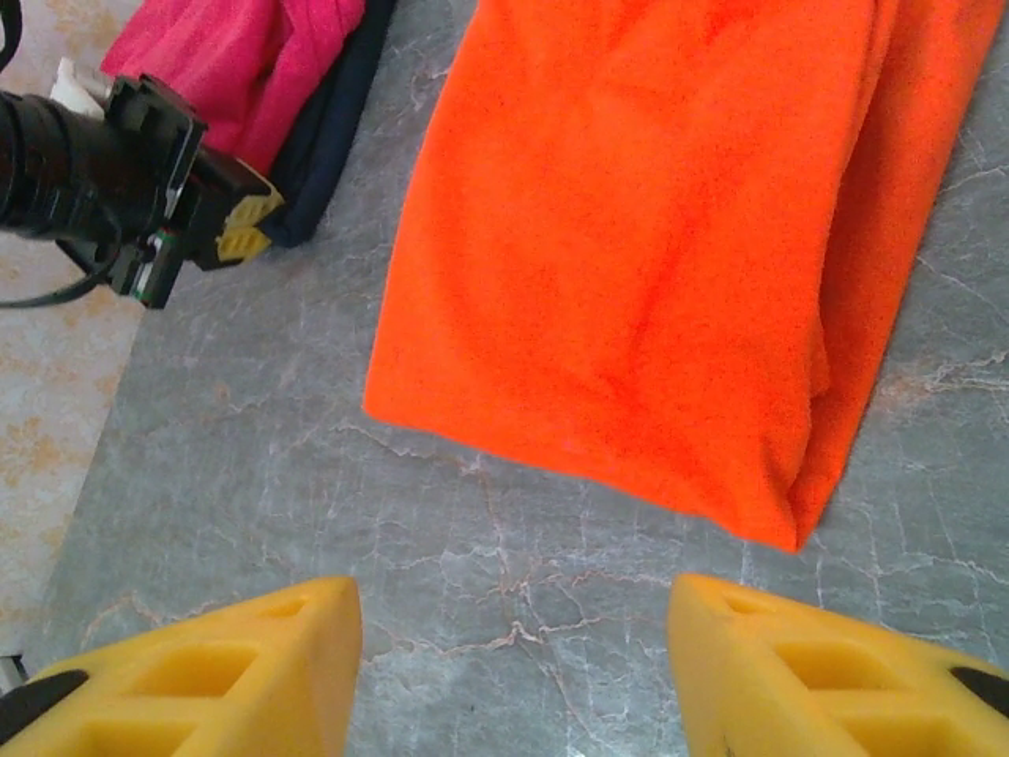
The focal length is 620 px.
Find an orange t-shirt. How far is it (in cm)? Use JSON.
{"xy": [662, 254], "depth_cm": 19.0}
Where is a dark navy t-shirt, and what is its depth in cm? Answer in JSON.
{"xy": [333, 142], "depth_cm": 36.2}
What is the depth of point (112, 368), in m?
0.55
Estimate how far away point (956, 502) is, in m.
0.16
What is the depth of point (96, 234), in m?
0.27
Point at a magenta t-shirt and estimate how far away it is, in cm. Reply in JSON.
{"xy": [238, 65], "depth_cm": 35.5}
